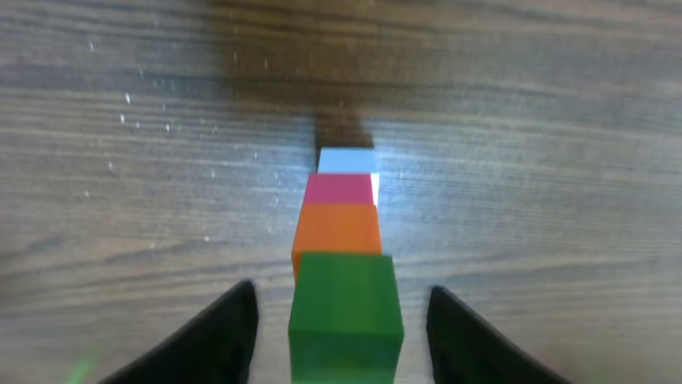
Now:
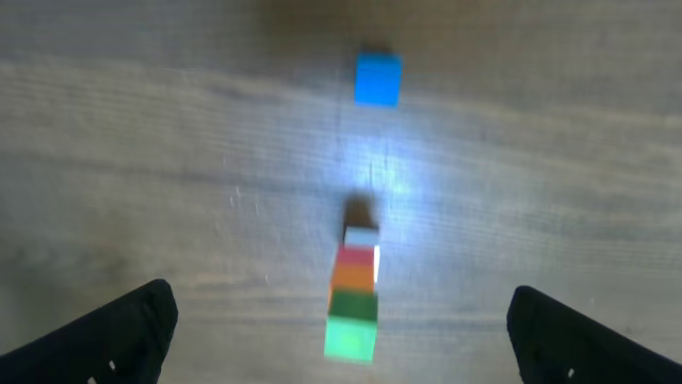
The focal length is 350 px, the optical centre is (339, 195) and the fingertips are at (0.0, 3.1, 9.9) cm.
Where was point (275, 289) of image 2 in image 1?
[223, 254]
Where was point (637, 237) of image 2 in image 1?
out of view
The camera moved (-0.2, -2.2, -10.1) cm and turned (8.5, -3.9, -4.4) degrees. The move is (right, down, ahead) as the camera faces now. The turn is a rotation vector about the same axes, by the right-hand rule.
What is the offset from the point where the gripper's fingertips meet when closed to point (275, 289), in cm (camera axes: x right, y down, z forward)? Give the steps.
In image 1: (223, 254)
Lens distortion: small
With the camera's turn undone = (223, 254) rotated by (-8.5, 3.9, 4.4) degrees = (239, 299)
Shift in x = 239 − 275 = -36 px
Pixels from centre = 239 − 339 = -100 px
Depth = (focal length × move right − pixels from centre × move ahead) / shift = (350 × (-0.2) − (-100) × (-10.1)) / (-36) = (-70 − 1010) / (-36) = -1080 / (-36) = 30.0 cm
Right of the camera = (x − centre x) × depth / focal length = (275 − 339) × 30.0 / 350 = -5.5 cm
Down from the camera = (y − centre y) × depth / focal length = (289 − 195) × 30.0 / 350 = 8.1 cm
From the fingertips = (right, down, depth) − fingertips = (-5.5, 8.1, 30.0) − (0.0, 3.1, 9.9) = (-5.5, 5.0, 20.1) cm
Between the fingers? no
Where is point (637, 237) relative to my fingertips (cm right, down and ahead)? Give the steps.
In image 1: out of view, so can't triangulate
Depth by eye ≈ 24.9 cm
Right of the camera ≈ 21.5 cm
Down from the camera ≈ 3.0 cm
From the fingertips = (right, down, depth) − fingertips = (21.5, 3.0, 24.9) − (0.0, 3.1, 9.9) = (21.5, -0.1, 15.0) cm
Between the fingers? no
